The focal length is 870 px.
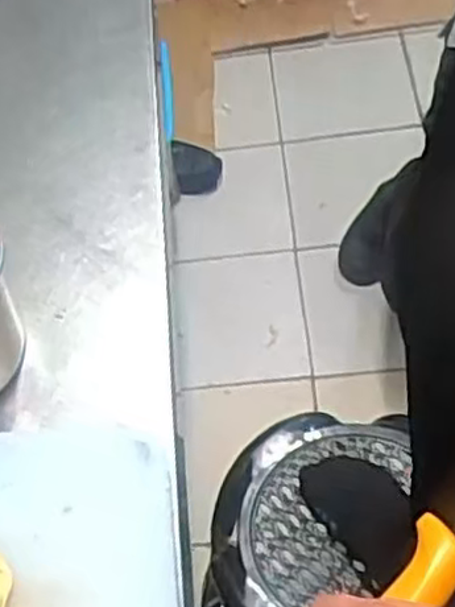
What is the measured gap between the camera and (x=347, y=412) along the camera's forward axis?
62.07 inches

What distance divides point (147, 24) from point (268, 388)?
87.9 cm

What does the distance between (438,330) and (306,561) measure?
47.4cm

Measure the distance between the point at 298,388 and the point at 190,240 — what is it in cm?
42.9

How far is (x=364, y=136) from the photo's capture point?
1.885 m

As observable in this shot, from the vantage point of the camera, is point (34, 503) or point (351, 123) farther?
point (351, 123)

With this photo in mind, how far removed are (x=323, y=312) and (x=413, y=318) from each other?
43.15 inches

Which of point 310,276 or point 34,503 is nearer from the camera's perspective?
point 34,503

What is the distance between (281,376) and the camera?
1.580 m

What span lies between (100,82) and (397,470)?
53.3cm

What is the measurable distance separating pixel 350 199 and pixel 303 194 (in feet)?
0.310

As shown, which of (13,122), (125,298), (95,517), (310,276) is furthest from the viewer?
(310,276)

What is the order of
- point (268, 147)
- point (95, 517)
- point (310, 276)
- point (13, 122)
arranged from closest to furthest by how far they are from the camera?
point (95, 517) → point (13, 122) → point (310, 276) → point (268, 147)

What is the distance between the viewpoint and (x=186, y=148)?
1880 mm

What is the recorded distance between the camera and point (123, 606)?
48.3 cm

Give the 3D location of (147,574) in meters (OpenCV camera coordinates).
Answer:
(-0.047, 0.159, 0.495)

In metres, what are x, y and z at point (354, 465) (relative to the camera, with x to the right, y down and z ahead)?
(0.147, 0.188, 1.003)

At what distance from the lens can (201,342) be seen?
1632mm

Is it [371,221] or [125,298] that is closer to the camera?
[125,298]

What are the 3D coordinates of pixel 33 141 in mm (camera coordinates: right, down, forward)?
(-162, -134, 739)

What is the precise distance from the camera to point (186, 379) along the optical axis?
1596 mm

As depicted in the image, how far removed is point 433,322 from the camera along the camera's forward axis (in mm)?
560

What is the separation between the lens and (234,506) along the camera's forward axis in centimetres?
102.3
